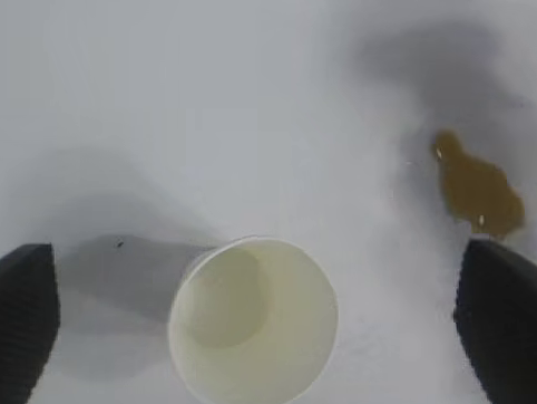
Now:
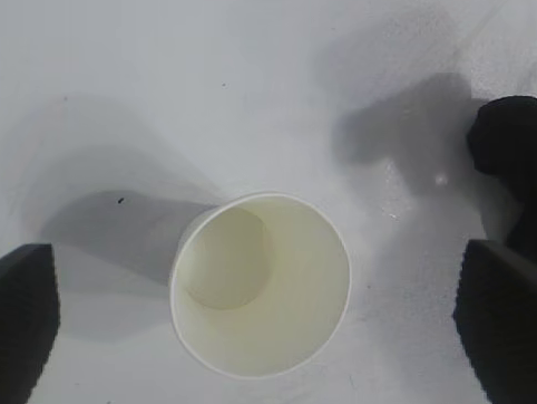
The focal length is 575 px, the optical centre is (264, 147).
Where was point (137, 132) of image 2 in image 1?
[137, 177]
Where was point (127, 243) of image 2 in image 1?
[127, 285]
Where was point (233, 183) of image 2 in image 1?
[229, 225]
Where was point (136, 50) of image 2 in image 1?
[137, 101]
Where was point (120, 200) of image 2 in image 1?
[120, 244]
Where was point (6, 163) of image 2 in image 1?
[12, 209]
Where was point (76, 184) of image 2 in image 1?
[79, 229]
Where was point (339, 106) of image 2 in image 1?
[330, 150]
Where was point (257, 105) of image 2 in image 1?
[252, 150]
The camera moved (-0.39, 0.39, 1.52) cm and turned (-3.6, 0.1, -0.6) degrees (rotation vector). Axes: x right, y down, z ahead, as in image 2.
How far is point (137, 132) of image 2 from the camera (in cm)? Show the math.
Match in image 1: (137, 177)
Lens distortion: small
With the camera's turn undone = (137, 177) rotated by (3.6, -0.1, 0.6) degrees = (136, 140)
Parallax in y = 140 - 132 = 8 px, too small to triangulate
Estimated depth ≈ 28.8 cm
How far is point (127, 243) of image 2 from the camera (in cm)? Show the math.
Match in image 1: (127, 285)
Lens distortion: small
With the camera's turn undone = (127, 285) rotated by (3.6, -0.1, 0.6) degrees = (126, 246)
Parallax in y = 246 - 243 = 3 px, too small to triangulate
Estimated depth ≈ 28.3 cm
